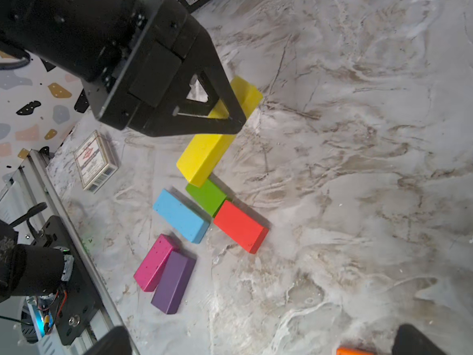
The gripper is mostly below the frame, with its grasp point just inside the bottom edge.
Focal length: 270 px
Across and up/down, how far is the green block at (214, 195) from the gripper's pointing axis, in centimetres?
Go 6.2 cm to the left and 6.8 cm down.
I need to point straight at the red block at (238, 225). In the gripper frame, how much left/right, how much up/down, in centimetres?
Aligning the claw with the red block at (238, 225) in the gripper frame takes 3.0 cm to the left and 8.3 cm down.
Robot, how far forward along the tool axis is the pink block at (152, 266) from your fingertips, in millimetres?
About 191 mm along the axis.
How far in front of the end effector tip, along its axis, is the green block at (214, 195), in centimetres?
The green block at (214, 195): 22.3 cm.
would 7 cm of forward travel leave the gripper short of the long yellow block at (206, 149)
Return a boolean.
True
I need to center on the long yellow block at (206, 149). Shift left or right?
Should be left.
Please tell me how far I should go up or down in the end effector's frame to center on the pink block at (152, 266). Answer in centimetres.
The up/down move of the end effector in its own frame that lines it up with the pink block at (152, 266) is 14.2 cm down.
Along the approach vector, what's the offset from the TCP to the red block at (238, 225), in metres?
Around 0.186 m forward.
